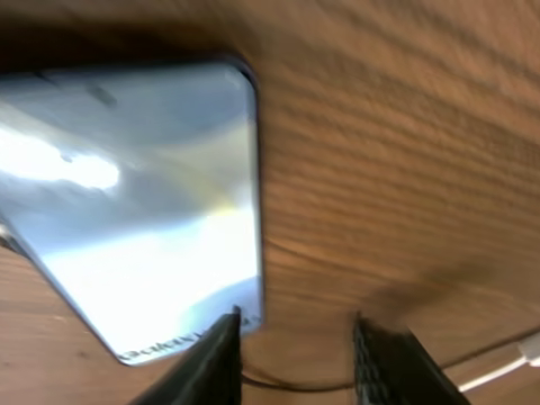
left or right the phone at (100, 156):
Left.
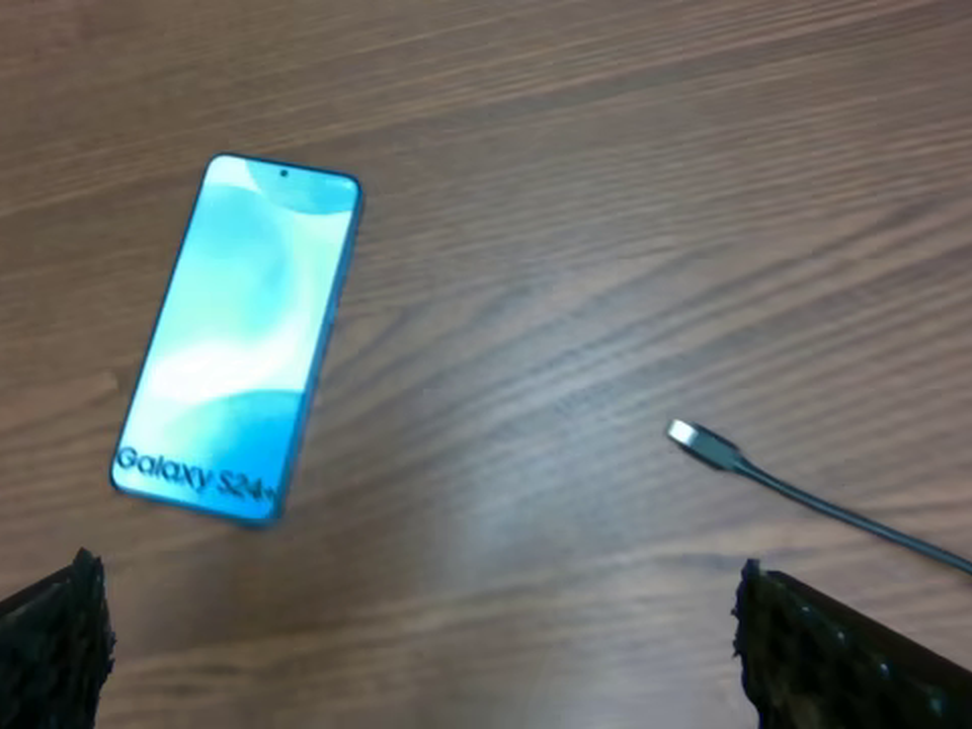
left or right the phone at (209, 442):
Left.
